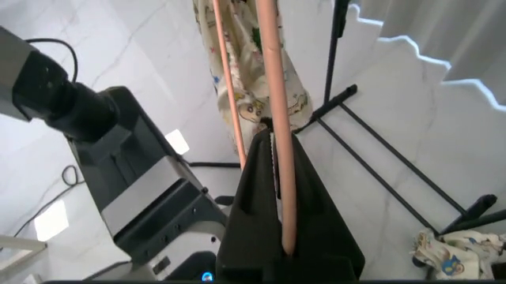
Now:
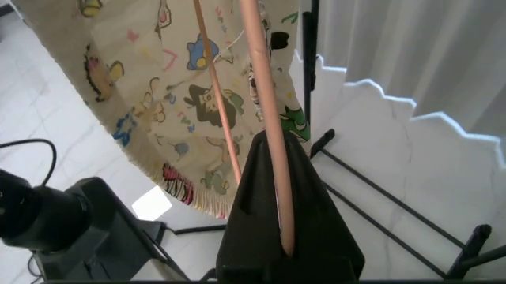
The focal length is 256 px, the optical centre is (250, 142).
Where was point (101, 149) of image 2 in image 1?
[126, 81]
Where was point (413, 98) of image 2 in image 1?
[450, 61]
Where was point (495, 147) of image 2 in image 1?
out of view
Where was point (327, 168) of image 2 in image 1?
[343, 123]
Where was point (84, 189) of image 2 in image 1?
[113, 95]
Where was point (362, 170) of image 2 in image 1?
[378, 129]
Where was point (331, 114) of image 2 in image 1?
[357, 70]
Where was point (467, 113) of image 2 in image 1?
out of view
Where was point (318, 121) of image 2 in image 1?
[341, 76]
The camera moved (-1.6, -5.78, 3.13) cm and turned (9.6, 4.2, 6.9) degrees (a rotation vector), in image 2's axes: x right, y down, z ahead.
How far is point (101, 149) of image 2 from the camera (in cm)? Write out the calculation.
Match in image 1: (126, 81)
Lens distortion: small
With the camera's turn undone = (126, 81) rotated by (-9.6, -4.2, -6.9) degrees = (101, 140)
Parallax in y = 140 - 149 = -9 px, too small to triangulate
Depth ~ 154.1 cm
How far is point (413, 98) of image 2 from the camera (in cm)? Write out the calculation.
Match in image 1: (450, 61)
Lens distortion: small
With the camera's turn undone = (450, 61) rotated by (-9.6, -4.2, -6.9) degrees = (406, 89)
Parallax in y = 89 - 98 = -9 px, too small to triangulate
Depth ~ 132.6 cm
